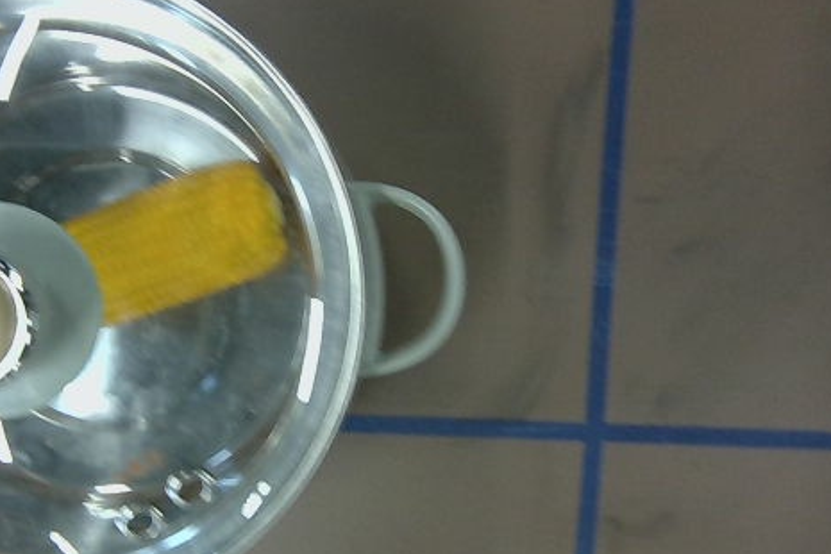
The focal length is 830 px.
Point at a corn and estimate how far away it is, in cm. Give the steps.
Pixel: (193, 236)
Endpoints: (160, 185), (202, 297)
Apparent size = √((202 - 160)² + (297 - 185)²) = 120 px
Real size ≈ 4.8 cm
Distance = focal length · real size / apparent size = 830 · 4.8 / 120 = 33.2 cm
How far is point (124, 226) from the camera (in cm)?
32.6
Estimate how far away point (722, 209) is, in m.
0.396
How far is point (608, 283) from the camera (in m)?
0.401
